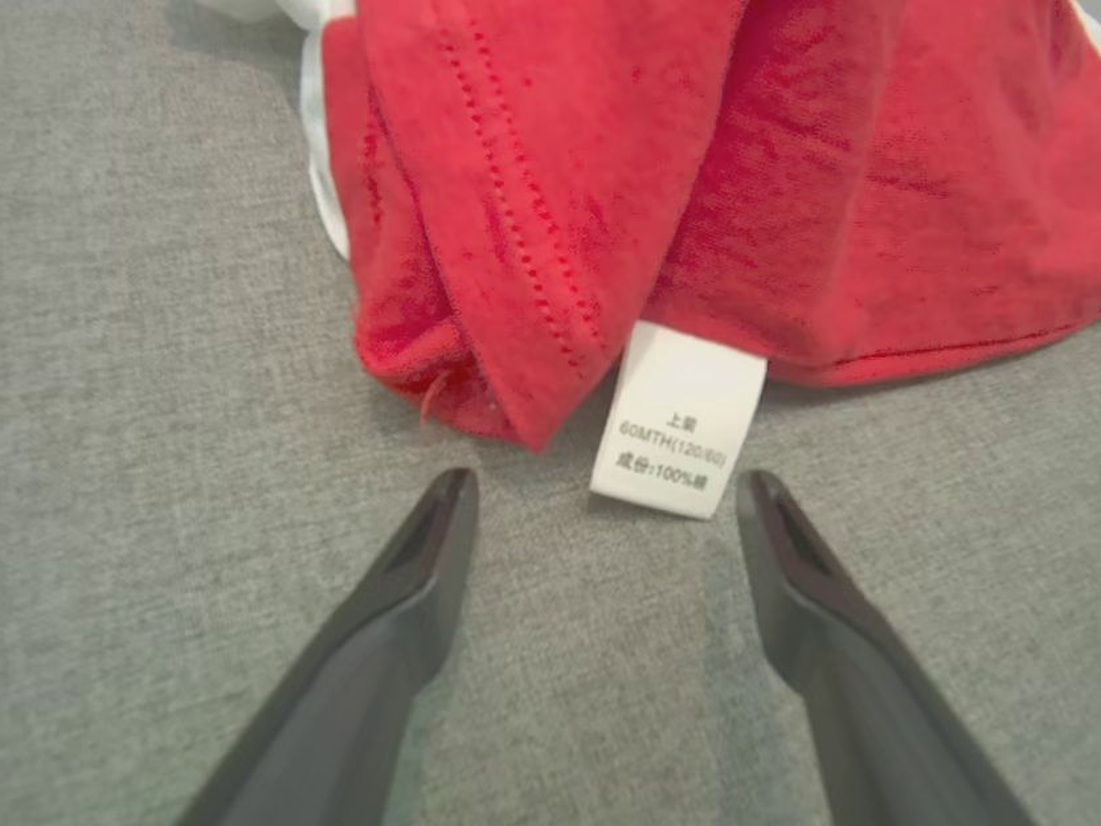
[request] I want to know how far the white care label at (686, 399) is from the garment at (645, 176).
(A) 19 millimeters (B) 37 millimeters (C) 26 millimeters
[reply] B
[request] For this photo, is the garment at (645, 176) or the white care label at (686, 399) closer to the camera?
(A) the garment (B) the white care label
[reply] A
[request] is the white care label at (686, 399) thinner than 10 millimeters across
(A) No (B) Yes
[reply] A
